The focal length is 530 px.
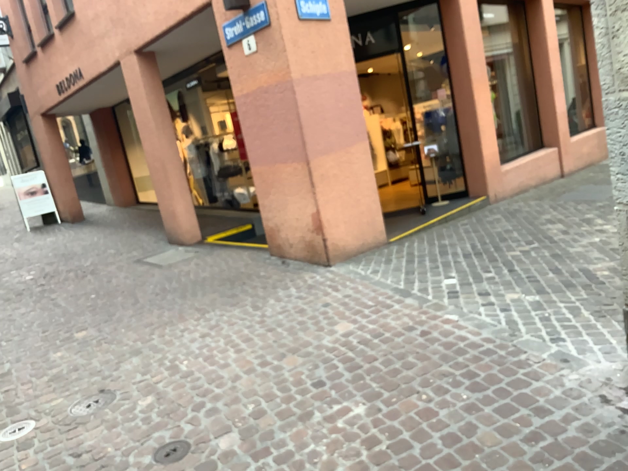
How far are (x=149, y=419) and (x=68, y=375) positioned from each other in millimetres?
1150

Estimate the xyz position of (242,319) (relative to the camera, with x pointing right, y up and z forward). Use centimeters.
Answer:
(-52, -66, 417)

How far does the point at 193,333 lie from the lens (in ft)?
13.3

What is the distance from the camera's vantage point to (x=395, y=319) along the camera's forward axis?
363 cm

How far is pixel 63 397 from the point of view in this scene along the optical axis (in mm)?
3422

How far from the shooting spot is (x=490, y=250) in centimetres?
496

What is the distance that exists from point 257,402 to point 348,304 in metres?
1.37

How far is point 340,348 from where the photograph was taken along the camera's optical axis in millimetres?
3346

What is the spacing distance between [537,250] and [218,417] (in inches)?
130

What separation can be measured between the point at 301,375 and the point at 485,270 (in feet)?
6.71

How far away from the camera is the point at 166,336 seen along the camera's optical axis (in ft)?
13.5

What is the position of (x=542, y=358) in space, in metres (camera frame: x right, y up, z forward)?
(1.22, -0.64, 2.75)

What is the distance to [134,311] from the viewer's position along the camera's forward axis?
485 centimetres

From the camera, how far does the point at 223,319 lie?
424 cm

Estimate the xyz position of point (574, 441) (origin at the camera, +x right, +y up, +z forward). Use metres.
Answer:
(1.07, -0.83, 2.12)

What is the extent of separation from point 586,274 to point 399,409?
7.27 ft

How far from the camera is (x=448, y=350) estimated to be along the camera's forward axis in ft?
9.92

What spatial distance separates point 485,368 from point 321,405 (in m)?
0.88
